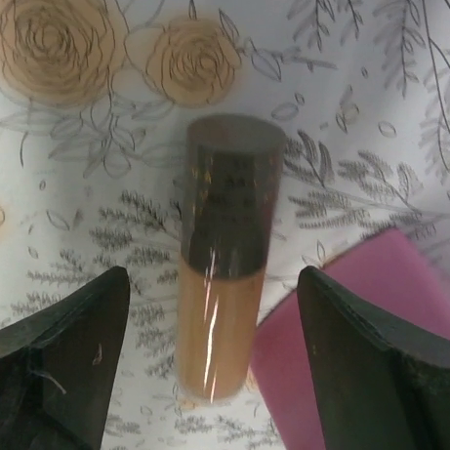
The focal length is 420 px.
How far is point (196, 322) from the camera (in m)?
0.153
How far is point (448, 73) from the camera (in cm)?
14.1
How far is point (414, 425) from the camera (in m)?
0.060
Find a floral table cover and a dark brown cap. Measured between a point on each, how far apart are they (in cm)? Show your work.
Floral table cover: pixel (432, 99), depth ≈ 14.6 cm
Dark brown cap: pixel (231, 225), depth ≈ 12.6 cm
Offset across the image ≈ 8.3 cm
Depth offset = 14.6 - 12.6 = 2.0 cm
Straight-line distance = √(offset across the image² + depth offset²) = √(8.3² + 2.0²) = 8.5 cm
